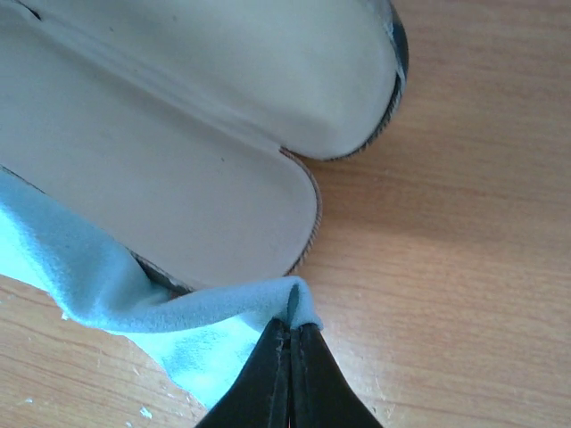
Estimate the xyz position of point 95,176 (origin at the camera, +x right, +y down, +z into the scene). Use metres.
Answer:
(-0.066, -0.013, 0.120)

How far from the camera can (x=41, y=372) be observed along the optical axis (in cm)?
17.3

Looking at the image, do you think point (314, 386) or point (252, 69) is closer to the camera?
point (314, 386)

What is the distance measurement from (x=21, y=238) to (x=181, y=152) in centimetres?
5.5

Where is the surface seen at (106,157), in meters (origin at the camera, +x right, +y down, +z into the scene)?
(-0.063, -0.019, 0.122)

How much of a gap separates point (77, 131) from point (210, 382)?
9.7 cm

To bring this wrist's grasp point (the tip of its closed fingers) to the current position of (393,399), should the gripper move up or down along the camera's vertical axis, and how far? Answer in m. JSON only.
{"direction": "down", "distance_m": 0.042}

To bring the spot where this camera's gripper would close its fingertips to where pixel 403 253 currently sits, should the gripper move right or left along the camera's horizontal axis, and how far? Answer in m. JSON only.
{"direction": "right", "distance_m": 0.042}

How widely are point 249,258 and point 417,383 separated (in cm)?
8.4

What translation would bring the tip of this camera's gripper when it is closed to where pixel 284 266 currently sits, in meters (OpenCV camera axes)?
(-0.002, -0.015, 0.021)

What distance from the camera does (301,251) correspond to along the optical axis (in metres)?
0.119

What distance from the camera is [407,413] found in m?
0.138

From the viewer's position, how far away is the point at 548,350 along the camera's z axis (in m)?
0.124

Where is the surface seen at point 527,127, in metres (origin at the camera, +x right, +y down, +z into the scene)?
(0.080, -0.028, 0.114)

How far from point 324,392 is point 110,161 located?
0.105 meters

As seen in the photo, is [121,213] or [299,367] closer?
[299,367]

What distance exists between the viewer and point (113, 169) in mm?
122

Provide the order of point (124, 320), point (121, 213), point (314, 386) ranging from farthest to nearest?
point (121, 213)
point (124, 320)
point (314, 386)

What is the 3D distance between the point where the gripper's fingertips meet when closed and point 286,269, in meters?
0.025

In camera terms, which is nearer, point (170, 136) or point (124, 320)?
point (124, 320)

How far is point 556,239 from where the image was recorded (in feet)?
0.386

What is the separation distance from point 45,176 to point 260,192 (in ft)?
0.240

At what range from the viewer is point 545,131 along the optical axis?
0.372 feet

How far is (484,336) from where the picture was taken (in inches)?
5.01

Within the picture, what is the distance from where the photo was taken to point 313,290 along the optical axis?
0.452 feet

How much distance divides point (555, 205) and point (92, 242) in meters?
0.148

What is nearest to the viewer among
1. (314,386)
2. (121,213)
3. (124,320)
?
(314,386)
